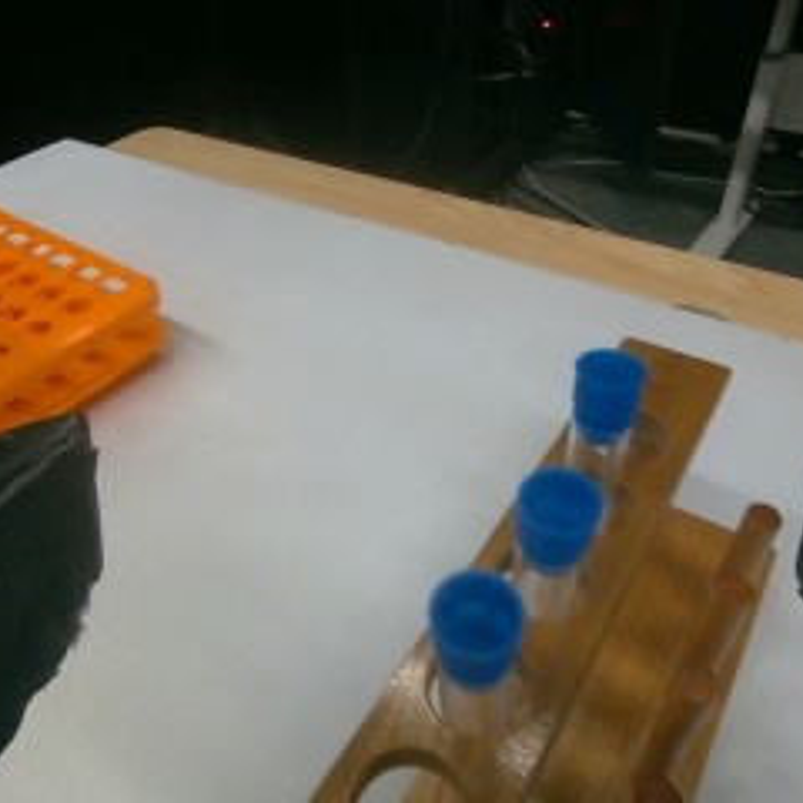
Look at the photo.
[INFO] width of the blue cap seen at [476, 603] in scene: 0.015 metres
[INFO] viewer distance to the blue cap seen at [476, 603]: 0.128 metres
